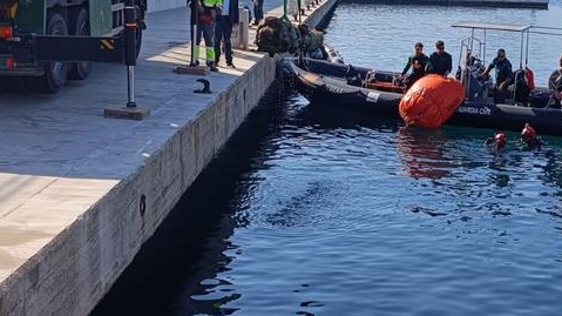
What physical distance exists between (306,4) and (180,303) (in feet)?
132

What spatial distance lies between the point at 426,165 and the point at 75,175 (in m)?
8.07

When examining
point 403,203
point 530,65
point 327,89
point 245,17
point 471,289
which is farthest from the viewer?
point 530,65

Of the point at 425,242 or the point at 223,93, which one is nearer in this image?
the point at 425,242

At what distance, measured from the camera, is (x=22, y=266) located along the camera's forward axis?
6.57m

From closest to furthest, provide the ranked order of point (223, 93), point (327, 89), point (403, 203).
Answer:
point (403, 203)
point (223, 93)
point (327, 89)

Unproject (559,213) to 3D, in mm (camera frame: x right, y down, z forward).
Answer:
(4339, 865, 13036)

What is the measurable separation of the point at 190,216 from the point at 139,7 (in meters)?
7.85

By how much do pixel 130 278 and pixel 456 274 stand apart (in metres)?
3.88

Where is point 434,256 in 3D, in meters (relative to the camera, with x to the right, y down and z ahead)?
(1.98, 1.27, 10.89)

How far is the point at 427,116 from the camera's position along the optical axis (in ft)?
59.7

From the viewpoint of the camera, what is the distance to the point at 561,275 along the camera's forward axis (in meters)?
10.4

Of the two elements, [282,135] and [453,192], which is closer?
[453,192]

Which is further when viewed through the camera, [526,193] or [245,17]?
[245,17]

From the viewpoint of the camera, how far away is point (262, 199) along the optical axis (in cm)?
1346

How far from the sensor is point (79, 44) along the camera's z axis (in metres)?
12.2

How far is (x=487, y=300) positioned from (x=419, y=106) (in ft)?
29.7

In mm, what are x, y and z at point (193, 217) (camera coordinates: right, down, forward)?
(-1251, 853, 12330)

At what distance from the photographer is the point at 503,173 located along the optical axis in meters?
15.4

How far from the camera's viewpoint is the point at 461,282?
10083 mm

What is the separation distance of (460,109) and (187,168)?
7609 millimetres

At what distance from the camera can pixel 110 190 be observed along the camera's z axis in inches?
346

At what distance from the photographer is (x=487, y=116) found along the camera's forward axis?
18.1 meters
